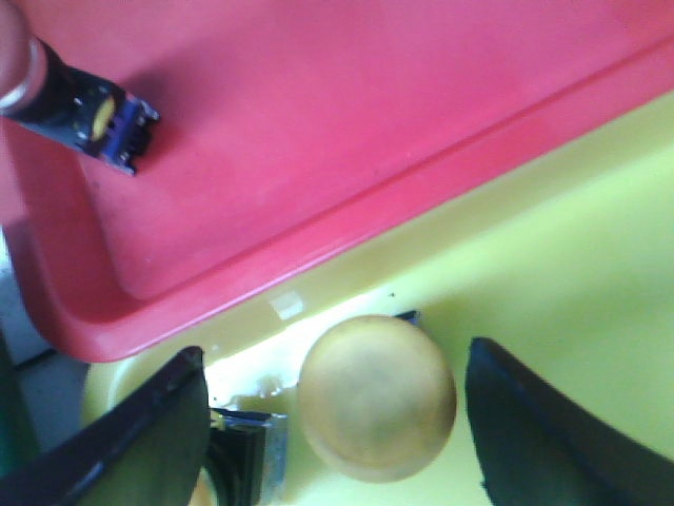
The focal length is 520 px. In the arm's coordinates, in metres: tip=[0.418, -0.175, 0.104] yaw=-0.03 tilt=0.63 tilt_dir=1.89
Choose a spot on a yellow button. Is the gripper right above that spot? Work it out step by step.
Yellow button: at (376, 396)
Where the gripper would land: (353, 382)
Error right in the image ≈ 0.006 m
Error up in the image ≈ -0.004 m
Image right, in the arm's axes = (cos(yaw), sin(yaw)) = (cos(-0.03), sin(-0.03)) = (1.000, -0.030)
Image up, in the arm's axes = (-sin(yaw), cos(yaw)) = (0.030, 1.000)
Move = error right × image right + error up × image up = 0.006 × (1.000, -0.030) + (-0.004) × (0.030, 1.000) = (0.006, -0.004) m
New position = tip + move = (0.418, -0.175) + (0.006, -0.004) = (0.424, -0.179) m
Length of the move = √(0.006² + (-0.004)²) = 0.007 m
Lined up (within 0.02 m)? 0.007 < 0.02, so yes
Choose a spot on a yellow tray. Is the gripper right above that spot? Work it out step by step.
Yellow tray: at (569, 265)
Where the gripper would land: (353, 382)
Error right in the image ≈ 0.063 m
Error up in the image ≈ 0.037 m
Image right, in the arm's axes = (cos(yaw), sin(yaw)) = (cos(-0.03), sin(-0.03)) = (1.000, -0.030)
Image up, in the arm's axes = (-sin(yaw), cos(yaw)) = (0.030, 1.000)
Move = error right × image right + error up × image up = 0.063 × (1.000, -0.030) + 0.037 × (0.030, 1.000) = (0.064, 0.035) m
New position = tip + move = (0.418, -0.175) + (0.064, 0.035) = (0.482, -0.140) m
Length of the move = √(0.064² + 0.035²) = 0.073 m
Lined up (within 0.02 m)? 0.073 ≥ 0.02, so no
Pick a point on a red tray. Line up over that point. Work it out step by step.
Red tray: at (317, 138)
Where the gripper would land: (353, 382)
Error right in the image ≈ -0.028 m
Error up in the image ≈ 0.094 m
Image right, in the arm's axes = (cos(yaw), sin(yaw)) = (cos(-0.03), sin(-0.03)) = (1.000, -0.030)
Image up, in the arm's axes = (-sin(yaw), cos(yaw)) = (0.030, 1.000)
Move = error right × image right + error up × image up = -0.028 × (1.000, -0.030) + 0.094 × (0.030, 1.000) = (-0.025, 0.095) m
New position = tip + move = (0.418, -0.175) + (-0.025, 0.095) = (0.393, -0.080) m
Length of the move = √((-0.025)² + 0.095²) = 0.098 m
Lined up to begin with (within 0.02 m)? 0.098 ≥ 0.02, so no
